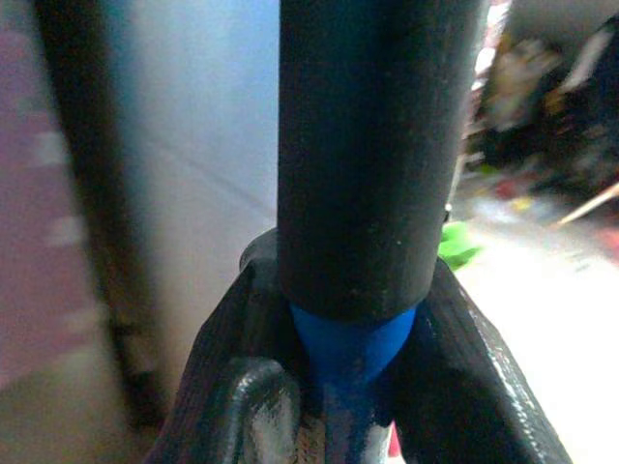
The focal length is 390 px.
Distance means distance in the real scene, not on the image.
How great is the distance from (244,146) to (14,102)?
24.4 centimetres

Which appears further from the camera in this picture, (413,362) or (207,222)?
(207,222)

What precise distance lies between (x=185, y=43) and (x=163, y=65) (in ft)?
0.169

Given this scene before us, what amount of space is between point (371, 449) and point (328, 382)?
0.071 feet

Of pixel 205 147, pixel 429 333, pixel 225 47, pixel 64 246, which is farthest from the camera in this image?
pixel 64 246

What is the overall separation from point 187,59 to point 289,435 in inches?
14.54

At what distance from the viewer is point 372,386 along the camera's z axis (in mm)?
63

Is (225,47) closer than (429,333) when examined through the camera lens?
No

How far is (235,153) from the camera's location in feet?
1.136

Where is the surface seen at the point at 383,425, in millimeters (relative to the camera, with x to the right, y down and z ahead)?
(14, 37, 72)

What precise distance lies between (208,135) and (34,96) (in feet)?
0.631

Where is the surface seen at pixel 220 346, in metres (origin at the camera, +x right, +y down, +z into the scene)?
(-0.013, 0.018, 0.058)

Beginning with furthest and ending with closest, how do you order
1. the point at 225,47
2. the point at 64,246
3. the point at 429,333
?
the point at 64,246
the point at 225,47
the point at 429,333

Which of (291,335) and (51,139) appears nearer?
(291,335)

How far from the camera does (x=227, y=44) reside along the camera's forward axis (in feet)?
1.019

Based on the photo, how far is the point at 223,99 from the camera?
1.101 feet

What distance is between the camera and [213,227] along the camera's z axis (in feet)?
1.378

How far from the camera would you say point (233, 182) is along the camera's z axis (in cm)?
36.3

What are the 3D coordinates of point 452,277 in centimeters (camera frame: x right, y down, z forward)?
(2.5, 0.9, 6.8)

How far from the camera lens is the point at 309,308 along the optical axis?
0.059 metres

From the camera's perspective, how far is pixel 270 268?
0.224 feet

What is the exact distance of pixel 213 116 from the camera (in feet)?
1.171
